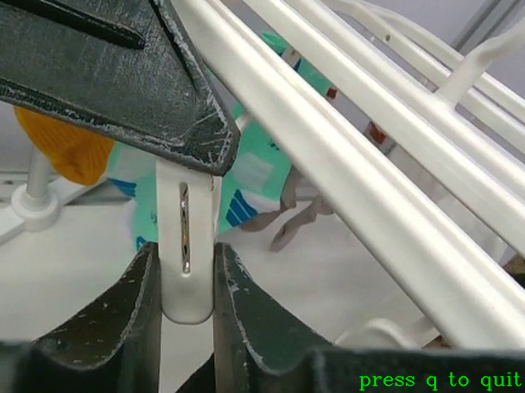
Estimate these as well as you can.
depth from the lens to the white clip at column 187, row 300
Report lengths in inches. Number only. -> 5.0
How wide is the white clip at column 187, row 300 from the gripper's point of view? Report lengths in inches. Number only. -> 0.6
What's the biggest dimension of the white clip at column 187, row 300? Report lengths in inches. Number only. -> 1.7
